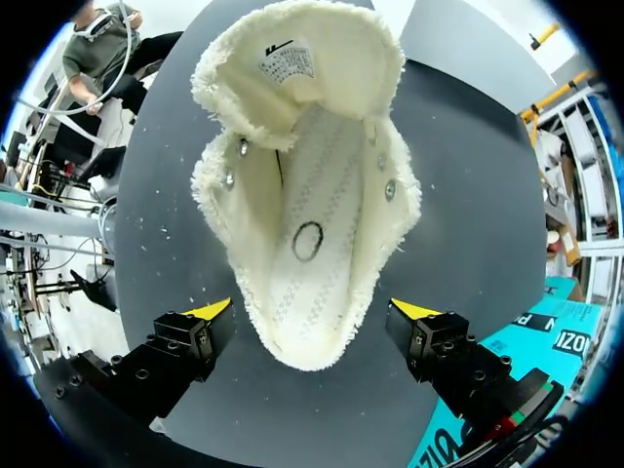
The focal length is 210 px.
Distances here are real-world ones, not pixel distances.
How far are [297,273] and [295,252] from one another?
1.7cm

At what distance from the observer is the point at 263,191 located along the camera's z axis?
0.422 ft

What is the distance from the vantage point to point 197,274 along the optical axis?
0.17m

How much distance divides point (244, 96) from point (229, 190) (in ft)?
0.14

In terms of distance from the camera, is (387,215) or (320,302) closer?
(387,215)

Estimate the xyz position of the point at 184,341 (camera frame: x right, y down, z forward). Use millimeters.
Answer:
(-51, 44, 61)

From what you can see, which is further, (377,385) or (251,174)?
(377,385)

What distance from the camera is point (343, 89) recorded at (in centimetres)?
8.8

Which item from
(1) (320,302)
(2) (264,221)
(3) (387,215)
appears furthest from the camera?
(1) (320,302)

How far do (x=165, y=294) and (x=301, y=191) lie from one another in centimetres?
17.2

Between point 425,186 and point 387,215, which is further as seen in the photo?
point 425,186

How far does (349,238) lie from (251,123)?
0.11 meters

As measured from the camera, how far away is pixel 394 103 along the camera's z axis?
0.604 feet

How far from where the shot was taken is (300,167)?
168mm

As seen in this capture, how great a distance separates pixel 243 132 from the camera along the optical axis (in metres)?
0.08

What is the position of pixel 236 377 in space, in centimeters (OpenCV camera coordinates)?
(-7.9, 14.9, 16.0)

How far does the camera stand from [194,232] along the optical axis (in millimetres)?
168

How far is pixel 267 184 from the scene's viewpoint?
13.4 centimetres

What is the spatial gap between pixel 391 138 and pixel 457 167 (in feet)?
0.54

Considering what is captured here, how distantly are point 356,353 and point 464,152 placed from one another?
0.25 metres

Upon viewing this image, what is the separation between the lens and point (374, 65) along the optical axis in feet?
0.20

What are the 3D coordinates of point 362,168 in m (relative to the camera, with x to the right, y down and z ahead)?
(0.042, -0.054, 0.168)

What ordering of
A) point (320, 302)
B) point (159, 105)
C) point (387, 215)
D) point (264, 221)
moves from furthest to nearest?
point (159, 105) > point (320, 302) > point (264, 221) > point (387, 215)
